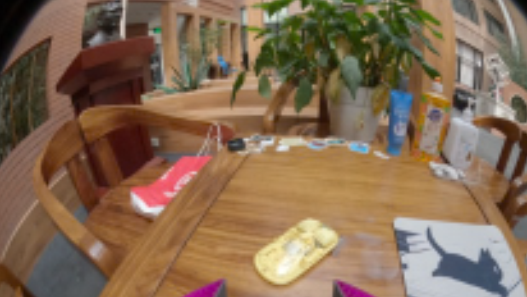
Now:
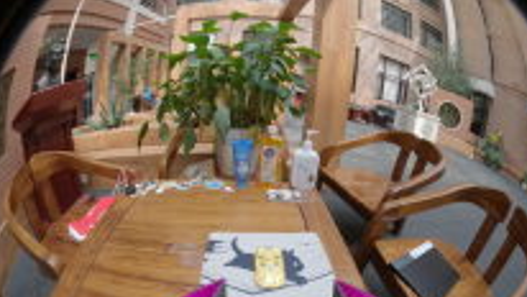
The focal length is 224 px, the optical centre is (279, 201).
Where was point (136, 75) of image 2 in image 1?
[209, 44]
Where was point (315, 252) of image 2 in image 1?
[505, 252]
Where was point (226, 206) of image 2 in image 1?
[390, 178]
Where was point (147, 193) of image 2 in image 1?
[263, 150]
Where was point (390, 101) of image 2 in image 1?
[467, 85]
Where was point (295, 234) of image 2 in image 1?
[481, 226]
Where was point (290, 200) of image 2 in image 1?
[457, 180]
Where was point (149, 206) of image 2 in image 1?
[272, 168]
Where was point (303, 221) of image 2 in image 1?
[479, 210]
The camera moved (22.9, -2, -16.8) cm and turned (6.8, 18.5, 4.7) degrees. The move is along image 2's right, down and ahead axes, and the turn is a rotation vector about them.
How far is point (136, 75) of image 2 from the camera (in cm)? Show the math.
Same point in image 1: (209, 44)
Lens distortion: too large to triangulate
Estimated depth ≈ 460.8 cm
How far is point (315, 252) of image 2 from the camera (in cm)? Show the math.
Same point in image 1: (505, 252)
Lens distortion: too large to triangulate
Estimated depth ≈ 48.2 cm
